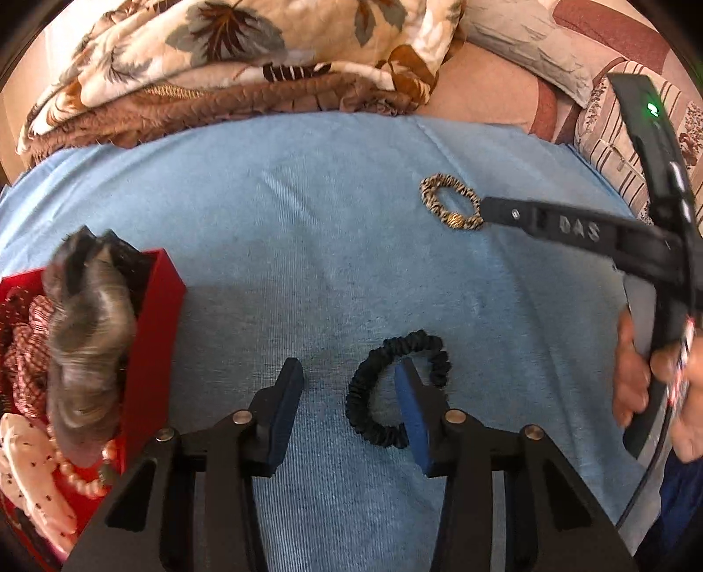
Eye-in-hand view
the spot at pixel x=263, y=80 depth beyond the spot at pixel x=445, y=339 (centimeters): 10.2
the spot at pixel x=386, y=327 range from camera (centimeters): 14.4
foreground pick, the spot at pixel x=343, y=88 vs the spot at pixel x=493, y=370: spot at pixel x=493, y=370
